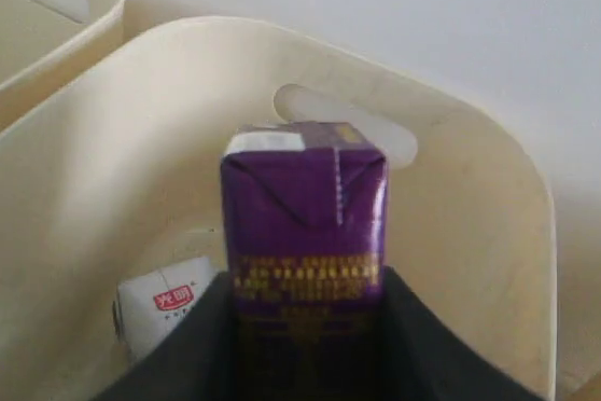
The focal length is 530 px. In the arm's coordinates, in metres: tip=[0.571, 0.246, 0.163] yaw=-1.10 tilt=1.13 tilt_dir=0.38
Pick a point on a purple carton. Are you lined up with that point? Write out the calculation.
Purple carton: at (304, 243)
Going straight down, the gripper lands at: (301, 307)
Gap right in the picture ≈ -0.008 m
Gap up in the picture ≈ -0.011 m, after correcting for the viewing angle (in raw pixels, the point is above the landing spot)
Picture right, in the arm's axes = (cos(yaw), sin(yaw)) = (cos(-1.10), sin(-1.10)) = (0.454, -0.891)
Picture up, in the arm's axes = (-sin(yaw), cos(yaw)) = (0.891, 0.454)
Move = gap right × picture right + gap up × picture up = -0.008 × (0.454, -0.891) + (-0.011) × (0.891, 0.454) = (-0.013, 0.002) m
New position = tip + move = (0.571, 0.246) + (-0.013, 0.002) = (0.558, 0.248) m
Distance to move = √((-0.013)² + 0.002²) = 0.013 m
Lined up (within 0.02 m)? 0.013 < 0.02, so yes
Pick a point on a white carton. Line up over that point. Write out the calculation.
White carton: at (161, 305)
Going straight down, the gripper lands at: (301, 307)
Gap right in the picture ≈ -0.041 m
Gap up in the picture ≈ 0.060 m
Picture right, in the arm's axes = (cos(yaw), sin(yaw)) = (cos(-1.10), sin(-1.10)) = (0.454, -0.891)
Picture up, in the arm's axes = (-sin(yaw), cos(yaw)) = (0.891, 0.454)
Move = gap right × picture right + gap up × picture up = -0.041 × (0.454, -0.891) + 0.060 × (0.891, 0.454) = (0.035, 0.064) m
New position = tip + move = (0.571, 0.246) + (0.035, 0.064) = (0.606, 0.310) m
Distance to move = √(0.035² + 0.064²) = 0.073 m
Lined up already (within 0.02 m)? 0.073 ≥ 0.02, so no
